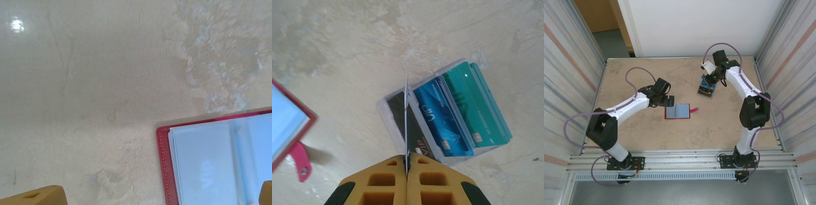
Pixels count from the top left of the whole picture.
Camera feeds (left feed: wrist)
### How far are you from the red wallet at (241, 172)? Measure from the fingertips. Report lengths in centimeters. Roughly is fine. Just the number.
12

